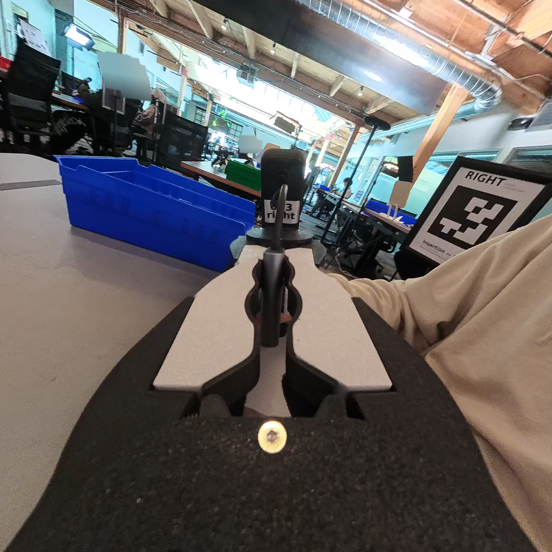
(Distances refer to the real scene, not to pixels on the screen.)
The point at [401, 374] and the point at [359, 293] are 0.350 m apart.
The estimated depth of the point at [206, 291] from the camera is 0.097 m.
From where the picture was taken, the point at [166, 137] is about 2.442 m away.
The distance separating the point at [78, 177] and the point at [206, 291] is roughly 0.379 m.
